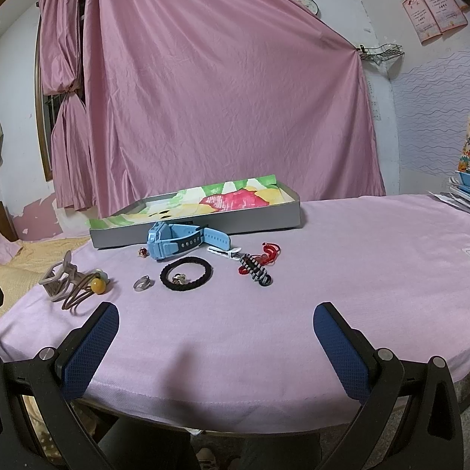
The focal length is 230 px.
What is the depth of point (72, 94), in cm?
122.3
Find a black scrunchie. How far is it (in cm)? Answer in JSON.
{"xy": [196, 260], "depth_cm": 26.3}
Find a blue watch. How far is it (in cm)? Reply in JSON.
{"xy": [190, 238], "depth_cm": 28.4}
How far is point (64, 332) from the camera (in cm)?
17.0
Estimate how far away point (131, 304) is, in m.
0.208
